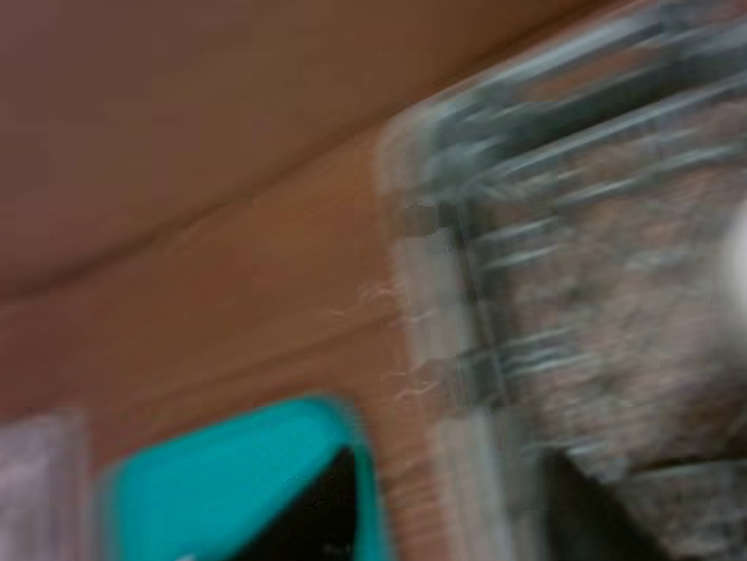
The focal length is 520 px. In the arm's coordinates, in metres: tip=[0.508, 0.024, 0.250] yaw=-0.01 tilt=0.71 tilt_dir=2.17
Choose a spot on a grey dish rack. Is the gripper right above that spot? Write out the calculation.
Grey dish rack: at (574, 167)
Going straight down, the gripper lands at: (632, 390)
Error right in the picture ≈ -0.029 m
Error up in the picture ≈ 0.144 m
Picture right, in the arm's axes = (cos(yaw), sin(yaw)) = (cos(-0.01), sin(-0.01)) = (1.000, -0.010)
Picture up, in the arm's axes = (-sin(yaw), cos(yaw)) = (0.010, 1.000)
Move = error right × picture right + error up × picture up = -0.029 × (1.000, -0.010) + 0.144 × (0.010, 1.000) = (-0.028, 0.144) m
Goal = tip + move = (0.508, 0.024) + (-0.028, 0.144) = (0.480, 0.168) m
Distance to move = √((-0.028)² + 0.144²) = 0.147 m
Lined up (within 0.02 m)? 0.147 ≥ 0.02, so no
